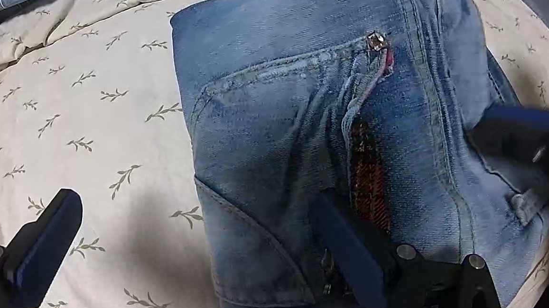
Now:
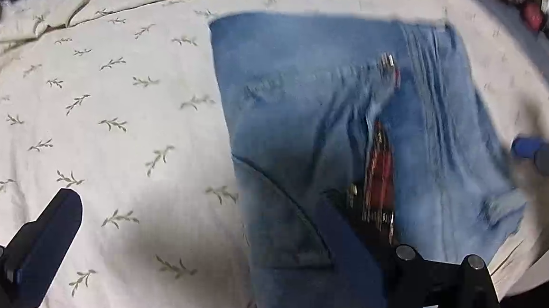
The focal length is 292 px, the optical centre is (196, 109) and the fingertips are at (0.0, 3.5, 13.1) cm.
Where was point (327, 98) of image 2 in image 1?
[301, 96]
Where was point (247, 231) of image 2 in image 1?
[214, 261]
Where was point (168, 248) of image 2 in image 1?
[135, 280]
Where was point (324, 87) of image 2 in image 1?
[297, 81]
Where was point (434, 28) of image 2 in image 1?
out of view
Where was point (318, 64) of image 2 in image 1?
[290, 53]
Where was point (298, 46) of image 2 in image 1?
[266, 33]
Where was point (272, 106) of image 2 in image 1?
[234, 111]
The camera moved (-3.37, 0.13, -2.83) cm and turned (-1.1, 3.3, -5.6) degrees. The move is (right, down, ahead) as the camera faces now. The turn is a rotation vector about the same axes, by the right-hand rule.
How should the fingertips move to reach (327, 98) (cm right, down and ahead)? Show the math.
Match in image 1: (301, 96)
Lens distortion: too large to triangulate
Estimated depth ≈ 14.5 cm
Right of the camera ≈ 7.0 cm
Down from the camera ≈ -0.6 cm
Offset = (right, down, depth) − fingertips = (7.0, -0.6, 14.5) − (0.0, 3.5, 13.1) = (7.0, -4.1, 1.4) cm
Would closing now pinch that exact spot? no
